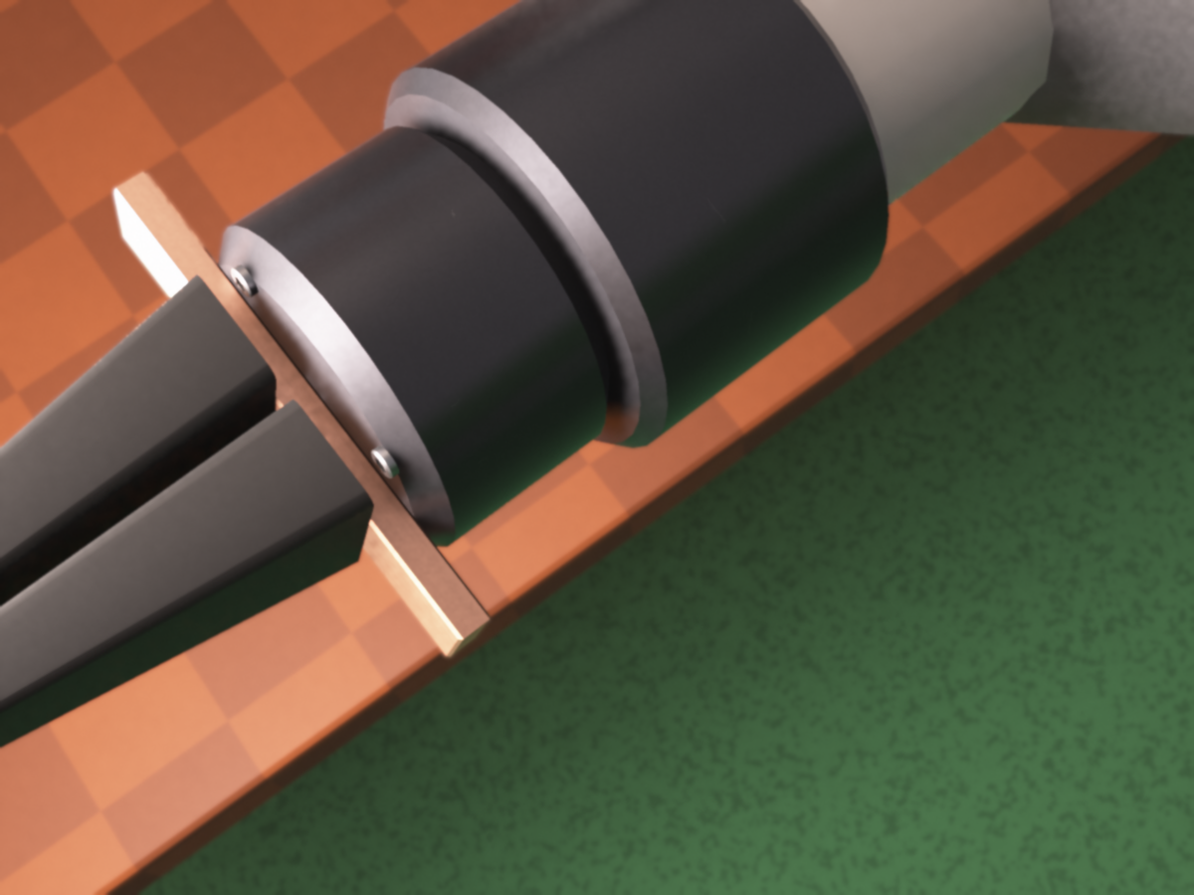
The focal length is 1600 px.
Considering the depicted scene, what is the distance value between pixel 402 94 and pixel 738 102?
5.4 centimetres

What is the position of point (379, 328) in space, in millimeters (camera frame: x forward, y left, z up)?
(225, 31, 17)

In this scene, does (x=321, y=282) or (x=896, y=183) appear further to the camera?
(x=896, y=183)

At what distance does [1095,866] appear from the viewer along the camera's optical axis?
116.9cm

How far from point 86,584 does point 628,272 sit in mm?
88

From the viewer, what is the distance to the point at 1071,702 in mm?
1211

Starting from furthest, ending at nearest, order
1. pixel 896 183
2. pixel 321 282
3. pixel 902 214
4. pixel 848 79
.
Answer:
pixel 902 214
pixel 896 183
pixel 848 79
pixel 321 282

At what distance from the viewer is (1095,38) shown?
10.94 inches

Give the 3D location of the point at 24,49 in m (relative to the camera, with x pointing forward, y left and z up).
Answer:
(0.689, 0.247, 0.172)

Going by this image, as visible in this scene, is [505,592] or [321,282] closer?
[321,282]

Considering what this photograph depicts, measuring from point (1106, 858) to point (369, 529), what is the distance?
105.5 centimetres

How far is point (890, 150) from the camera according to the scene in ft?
0.870

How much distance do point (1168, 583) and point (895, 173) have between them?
3.454 feet

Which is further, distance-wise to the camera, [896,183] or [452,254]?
[896,183]

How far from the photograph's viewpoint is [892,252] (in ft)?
2.056

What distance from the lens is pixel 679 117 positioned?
236mm

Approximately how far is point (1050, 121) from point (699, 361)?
0.102 metres

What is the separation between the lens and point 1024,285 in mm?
1331

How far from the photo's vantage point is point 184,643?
0.245 meters

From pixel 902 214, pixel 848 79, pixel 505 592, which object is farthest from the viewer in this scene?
pixel 902 214

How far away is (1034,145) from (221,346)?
481 millimetres

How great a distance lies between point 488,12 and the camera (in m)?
0.678

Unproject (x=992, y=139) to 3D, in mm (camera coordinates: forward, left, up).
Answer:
(640, -158, 123)
